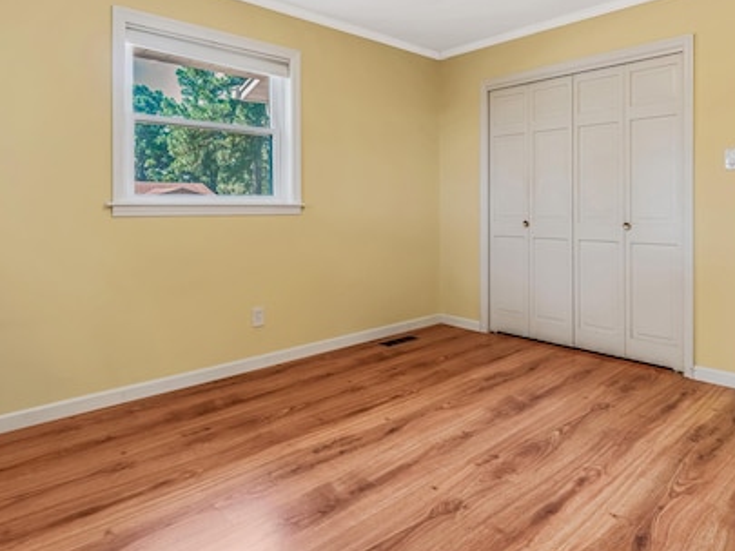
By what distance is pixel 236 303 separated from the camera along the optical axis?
3.64 metres

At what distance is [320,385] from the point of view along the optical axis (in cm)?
339

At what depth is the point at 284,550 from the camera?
1810 millimetres

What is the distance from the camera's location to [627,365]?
342cm

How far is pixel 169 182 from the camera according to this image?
11.1ft

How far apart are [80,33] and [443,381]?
2.95 metres

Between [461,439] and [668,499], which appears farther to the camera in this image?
[461,439]

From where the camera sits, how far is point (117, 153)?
3090 mm

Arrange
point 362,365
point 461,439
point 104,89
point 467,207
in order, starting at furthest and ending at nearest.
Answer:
1. point 467,207
2. point 362,365
3. point 104,89
4. point 461,439

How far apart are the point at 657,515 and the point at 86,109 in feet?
11.2

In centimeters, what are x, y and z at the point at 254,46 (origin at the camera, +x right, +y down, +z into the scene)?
(-77, -162, 353)

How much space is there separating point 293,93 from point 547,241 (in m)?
2.32

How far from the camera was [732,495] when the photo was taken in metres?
1.86

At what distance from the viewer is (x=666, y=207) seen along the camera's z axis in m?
3.17

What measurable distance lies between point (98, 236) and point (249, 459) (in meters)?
1.58

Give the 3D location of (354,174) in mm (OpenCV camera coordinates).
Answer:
(-79, -853, 4165)

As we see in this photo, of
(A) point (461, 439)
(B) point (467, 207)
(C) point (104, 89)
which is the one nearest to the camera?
(A) point (461, 439)

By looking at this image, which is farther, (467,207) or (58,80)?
(467,207)

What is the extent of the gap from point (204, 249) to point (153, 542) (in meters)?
1.93

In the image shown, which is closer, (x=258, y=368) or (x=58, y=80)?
(x=58, y=80)

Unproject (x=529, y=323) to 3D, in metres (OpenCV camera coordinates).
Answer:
(1.41, 0.40, 4.20)

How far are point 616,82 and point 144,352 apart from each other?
365cm

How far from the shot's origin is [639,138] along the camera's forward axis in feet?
10.7
